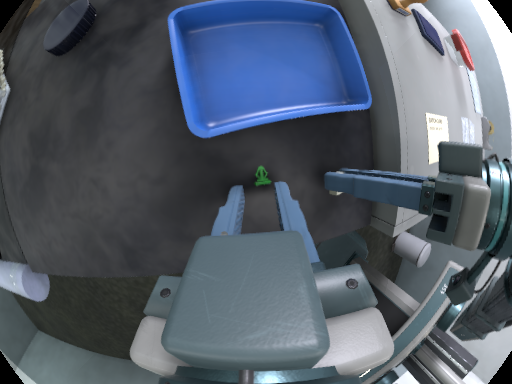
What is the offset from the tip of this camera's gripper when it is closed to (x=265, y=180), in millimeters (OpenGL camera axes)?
(6, 11, -8)

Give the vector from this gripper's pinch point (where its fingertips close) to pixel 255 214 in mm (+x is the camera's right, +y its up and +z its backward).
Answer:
(-4, -23, -19)

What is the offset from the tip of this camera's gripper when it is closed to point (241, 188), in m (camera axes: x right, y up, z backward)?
(-0.016, 0.003, 0.009)

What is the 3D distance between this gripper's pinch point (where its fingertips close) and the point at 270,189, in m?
0.020

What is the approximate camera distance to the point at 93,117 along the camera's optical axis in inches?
4.95

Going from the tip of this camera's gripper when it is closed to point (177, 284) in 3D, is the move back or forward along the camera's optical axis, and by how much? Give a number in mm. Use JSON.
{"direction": "back", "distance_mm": 110}

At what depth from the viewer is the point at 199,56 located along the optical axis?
0.137m

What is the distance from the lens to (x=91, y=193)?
0.142 meters

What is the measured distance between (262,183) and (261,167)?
1.6cm

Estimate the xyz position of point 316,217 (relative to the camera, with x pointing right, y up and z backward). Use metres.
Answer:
(0.071, -0.030, -0.205)

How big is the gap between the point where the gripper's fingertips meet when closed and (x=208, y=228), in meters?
0.065

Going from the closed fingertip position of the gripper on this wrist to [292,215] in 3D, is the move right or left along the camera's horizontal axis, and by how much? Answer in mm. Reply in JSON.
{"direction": "right", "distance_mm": 20}

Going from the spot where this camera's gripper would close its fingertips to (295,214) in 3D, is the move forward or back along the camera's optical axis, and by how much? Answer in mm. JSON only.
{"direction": "back", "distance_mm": 57}

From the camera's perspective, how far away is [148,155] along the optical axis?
0.496 ft

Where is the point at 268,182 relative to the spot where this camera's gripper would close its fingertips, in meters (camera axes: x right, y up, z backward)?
(0.009, 0.009, -0.007)

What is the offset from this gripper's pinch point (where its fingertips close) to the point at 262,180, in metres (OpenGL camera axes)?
(0.003, 0.011, -0.007)

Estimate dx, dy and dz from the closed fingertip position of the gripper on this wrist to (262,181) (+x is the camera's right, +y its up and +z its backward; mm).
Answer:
(3, 10, -6)

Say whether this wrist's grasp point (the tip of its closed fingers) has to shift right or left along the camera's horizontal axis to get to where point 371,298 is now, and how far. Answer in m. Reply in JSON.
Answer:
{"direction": "right", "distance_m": 0.034}
